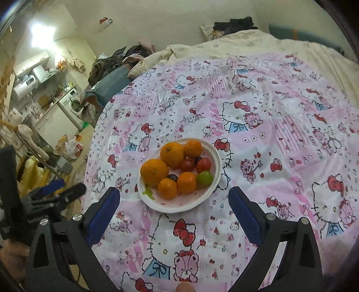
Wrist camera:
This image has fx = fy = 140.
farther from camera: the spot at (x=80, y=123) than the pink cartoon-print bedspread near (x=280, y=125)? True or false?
true
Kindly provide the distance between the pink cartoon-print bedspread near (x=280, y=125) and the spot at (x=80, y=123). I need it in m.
approx. 2.997 m
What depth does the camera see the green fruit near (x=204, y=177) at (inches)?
approx. 10.2 in
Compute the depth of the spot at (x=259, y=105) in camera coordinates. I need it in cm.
approx. 33.7 cm
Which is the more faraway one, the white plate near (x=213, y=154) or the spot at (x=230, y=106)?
the spot at (x=230, y=106)
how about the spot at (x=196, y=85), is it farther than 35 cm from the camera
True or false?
true
